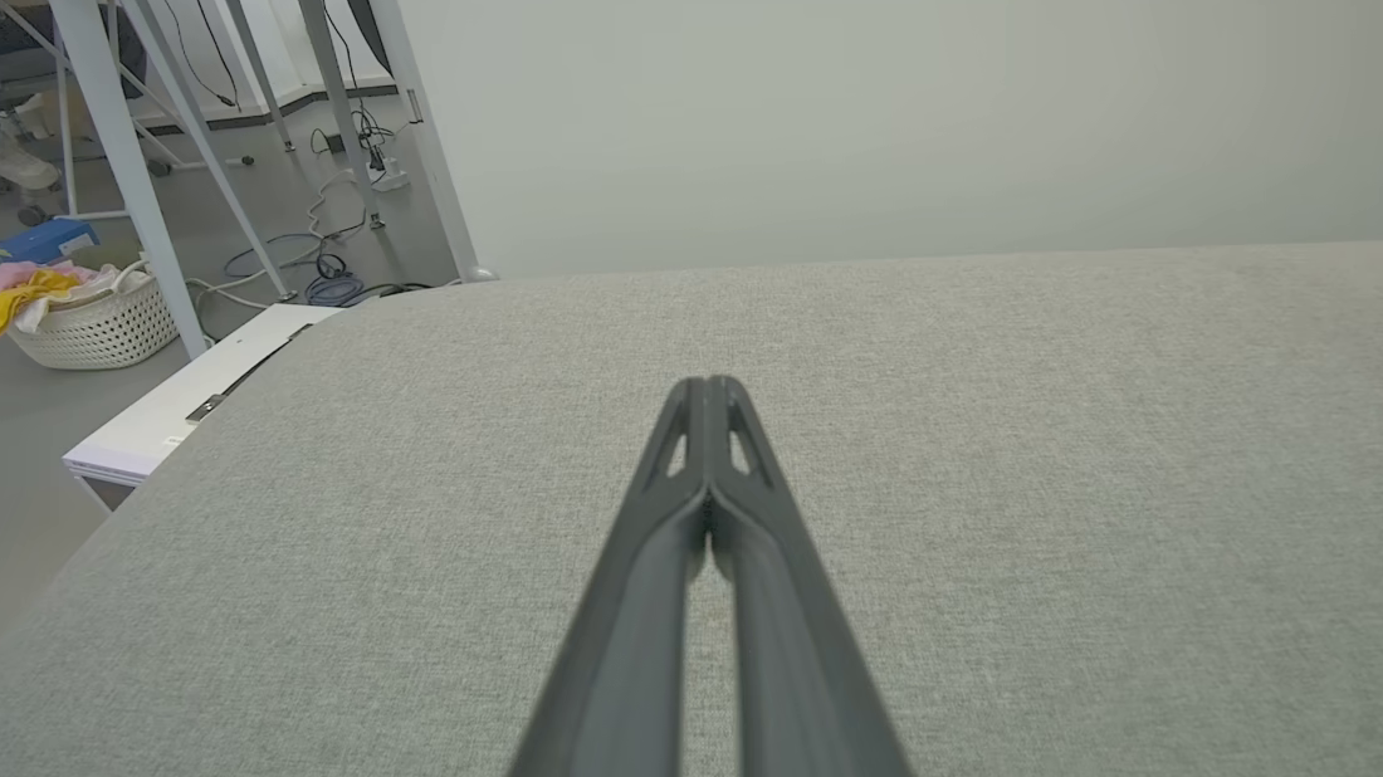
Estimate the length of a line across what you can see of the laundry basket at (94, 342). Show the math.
Physical size ≈ 12.3 cm
Edge pixels: (82, 305), (103, 369)
Apparent size = √((103 − 82)² + (369 − 305)²) = 67 px
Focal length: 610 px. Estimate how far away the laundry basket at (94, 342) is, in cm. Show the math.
Depth = focal length × physical size / apparent size = 610 × 12.3 / 67 = 112.0 cm
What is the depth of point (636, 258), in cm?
73.9
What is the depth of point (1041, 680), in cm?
20.1
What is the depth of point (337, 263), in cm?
143.5
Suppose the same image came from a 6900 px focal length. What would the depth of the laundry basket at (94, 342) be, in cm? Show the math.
Depth = focal length × physical size / apparent size = 6900 × 12.3 / 67 = 1266.7 cm
